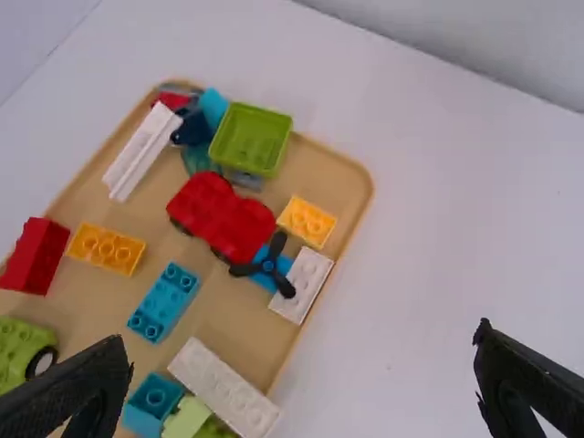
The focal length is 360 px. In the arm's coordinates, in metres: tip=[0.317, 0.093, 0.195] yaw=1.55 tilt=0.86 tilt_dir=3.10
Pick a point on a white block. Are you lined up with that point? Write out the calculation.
White block: pixel (302, 285)
Spot straight below the gripper: (295, 367)
Error right in the picture ≈ 0.007 m
Error up in the picture ≈ 0.068 m
Picture right, in the arm's axes = (cos(yaw), sin(yaw)) = (cos(1.55), sin(1.55)) = (0.021, 1.000)
Picture up, in the arm's axes = (-sin(yaw), cos(yaw)) = (-1.000, 0.021)
Move = error right × picture right + error up × picture up = 0.007 × (0.021, 1.000) + 0.068 × (-1.000, 0.021) = (-0.068, 0.008) m
New position = tip + move = (0.317, 0.093) + (-0.068, 0.008) = (0.249, 0.101) m
Length of the move = √((-0.068)² + 0.008²) = 0.068 m
Lined up (within 0.02 m)? 0.068 ≥ 0.02, so no
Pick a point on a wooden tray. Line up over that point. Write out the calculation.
Wooden tray: pixel (342, 173)
Spot straight below the gripper: (295, 367)
Error right in the picture ≈ 0.049 m
Error up in the picture ≈ 0.184 m
Picture right, in the arm's axes = (cos(yaw), sin(yaw)) = (cos(1.55), sin(1.55)) = (0.021, 1.000)
Picture up, in the arm's axes = (-sin(yaw), cos(yaw)) = (-1.000, 0.021)
Move = error right × picture right + error up × picture up = 0.049 × (0.021, 1.000) + 0.184 × (-1.000, 0.021) = (-0.183, 0.053) m
New position = tip + move = (0.317, 0.093) + (-0.183, 0.053) = (0.134, 0.146) m
Length of the move = √((-0.183)² + 0.053²) = 0.191 m
Lined up already (within 0.02 m)? 0.191 ≥ 0.02, so no
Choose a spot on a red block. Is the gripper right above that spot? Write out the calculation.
Red block: pixel (35, 256)
Spot straight below the gripper: (295, 367)
Error right in the picture ≈ -0.223 m
Error up in the picture ≈ 0.088 m
Picture right, in the arm's axes = (cos(yaw), sin(yaw)) = (cos(1.55), sin(1.55)) = (0.021, 1.000)
Picture up, in the arm's axes = (-sin(yaw), cos(yaw)) = (-1.000, 0.021)
Move = error right × picture right + error up × picture up = -0.223 × (0.021, 1.000) + 0.088 × (-1.000, 0.021) = (-0.093, -0.221) m
New position = tip + move = (0.317, 0.093) + (-0.093, -0.221) = (0.224, -0.128) m
Length of the move = √((-0.093)² + (-0.221)²) = 0.240 m
Lined up (within 0.02 m)? 0.240 ≥ 0.02, so no
